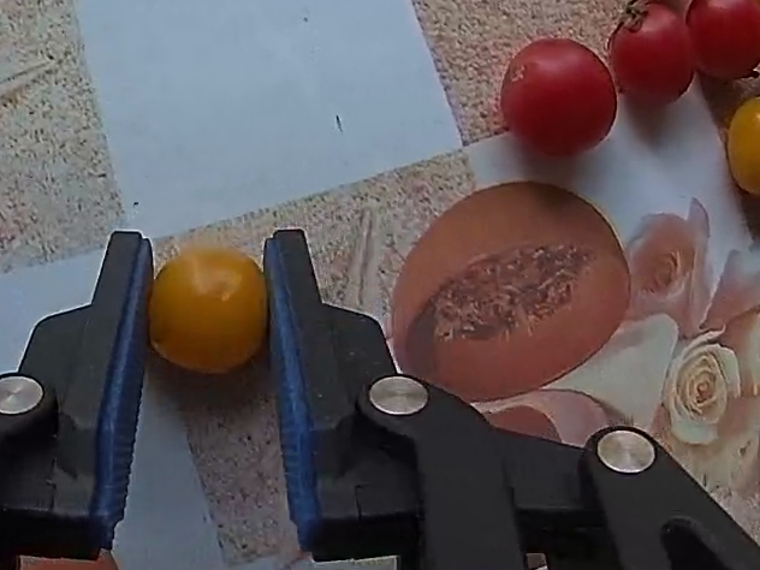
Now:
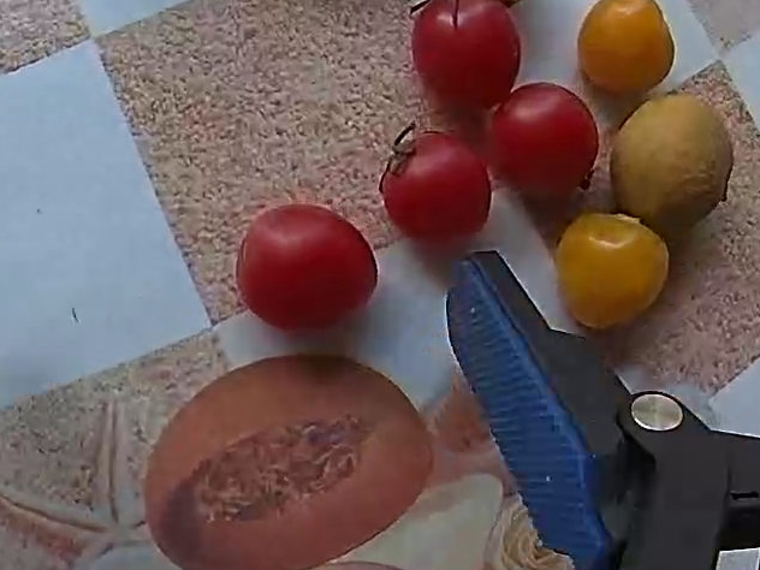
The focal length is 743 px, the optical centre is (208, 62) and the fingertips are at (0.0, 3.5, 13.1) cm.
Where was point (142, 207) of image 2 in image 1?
[403, 30]
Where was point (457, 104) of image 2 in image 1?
out of view
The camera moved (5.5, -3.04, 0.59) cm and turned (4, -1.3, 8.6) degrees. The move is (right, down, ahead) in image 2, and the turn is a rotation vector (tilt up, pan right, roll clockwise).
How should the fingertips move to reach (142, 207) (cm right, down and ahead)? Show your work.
In image 1: (403, 30)
Lens distortion: small
Corrected for the turn = (403, 30) rotated by (-4, 1.3, -8.6) degrees = (418, 51)
Disparity in x = 418 − 142 = 276 px
Pixels from centre = 418 − 208 = 210 px
Depth = (focal length × move right − pixels from centre × move ahead) ÷ disparity = (743 × 5.5 − 210 × 0.59) ÷ 276 = (4086.5 − 123.9) ÷ 276 = 3962.6 ÷ 276 = 14.4 cm
Right of the camera = (x − centre x) × depth ÷ focal length = (142 − 208) × 14.4 ÷ 743 = -1.3 cm
Down from the camera = (y − centre y) × depth ÷ focal length = (207 − 62) × 14.4 ÷ 743 = 2.8 cm
From the fingertips = (right, down, depth) − fingertips = (-1.3, 2.8, 14.4) − (0.0, 3.5, 13.1) = (-1.3, -0.7, 1.3) cm
Between the fingers? maybe
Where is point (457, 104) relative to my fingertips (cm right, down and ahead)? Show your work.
In image 1: out of view, so can't triangulate
Estimated depth ≈ 13.6 cm
Right of the camera ≈ 4.8 cm
Down from the camera ≈ 0.8 cm
From the fingertips = (right, down, depth) − fingertips = (4.8, 0.8, 13.6) − (0.0, 3.5, 13.1) = (4.8, -2.7, 0.5) cm
Between the fingers? no
